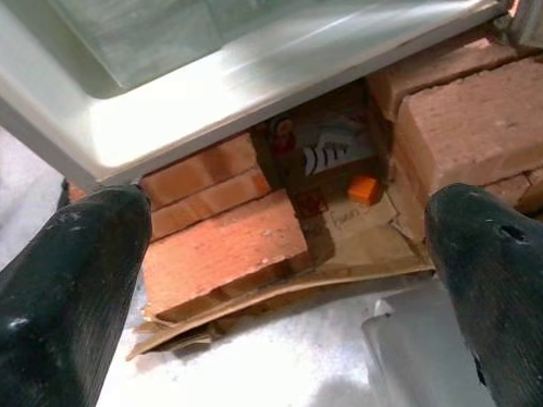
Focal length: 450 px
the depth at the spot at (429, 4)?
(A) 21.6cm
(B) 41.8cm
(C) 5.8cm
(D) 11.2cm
(B)
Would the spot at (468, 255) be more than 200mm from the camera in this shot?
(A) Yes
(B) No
(B)
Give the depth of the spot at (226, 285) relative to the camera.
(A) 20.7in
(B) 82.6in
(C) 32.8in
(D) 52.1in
(A)
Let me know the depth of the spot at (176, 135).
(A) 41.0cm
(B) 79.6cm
(A)
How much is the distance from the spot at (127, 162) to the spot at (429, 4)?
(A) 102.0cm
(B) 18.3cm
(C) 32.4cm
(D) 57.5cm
(C)
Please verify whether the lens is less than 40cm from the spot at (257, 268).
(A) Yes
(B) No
(B)
